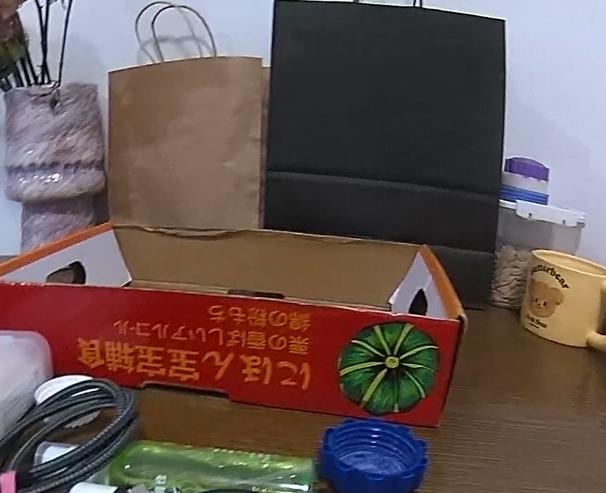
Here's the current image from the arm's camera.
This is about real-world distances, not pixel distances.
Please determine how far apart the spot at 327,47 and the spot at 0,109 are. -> roughly 51.6 centimeters
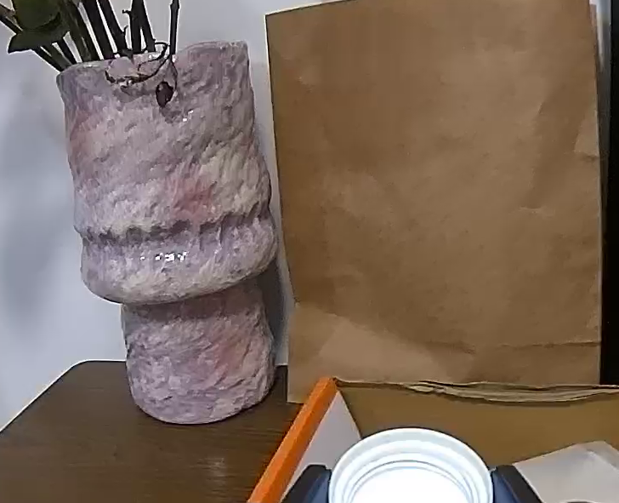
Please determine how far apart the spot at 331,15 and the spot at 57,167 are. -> roughly 28.5 centimeters
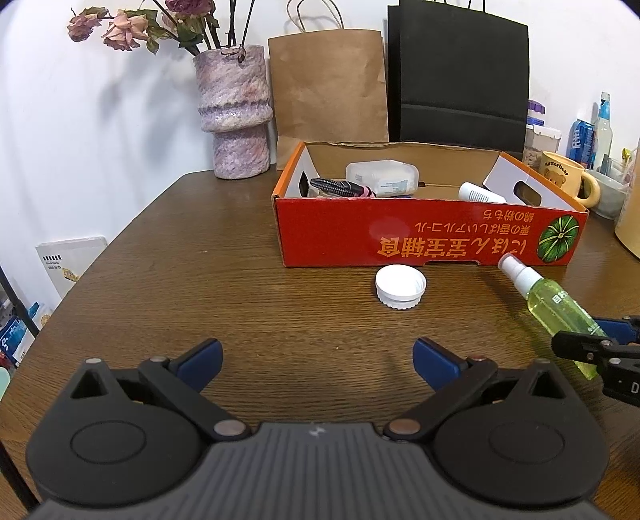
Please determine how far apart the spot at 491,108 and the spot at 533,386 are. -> roughly 53.0 centimeters
